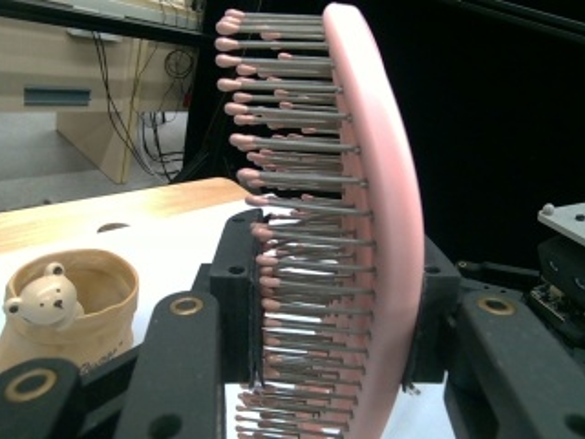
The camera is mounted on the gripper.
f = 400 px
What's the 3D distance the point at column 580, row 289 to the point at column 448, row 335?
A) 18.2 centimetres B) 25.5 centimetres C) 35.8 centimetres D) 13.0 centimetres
A

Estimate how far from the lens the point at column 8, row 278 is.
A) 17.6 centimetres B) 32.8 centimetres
B

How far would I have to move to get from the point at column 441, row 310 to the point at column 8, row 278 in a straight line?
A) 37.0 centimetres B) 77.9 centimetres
A

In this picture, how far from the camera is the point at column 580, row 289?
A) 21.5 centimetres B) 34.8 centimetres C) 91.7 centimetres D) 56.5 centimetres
A

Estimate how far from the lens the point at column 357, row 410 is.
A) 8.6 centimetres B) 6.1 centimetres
A

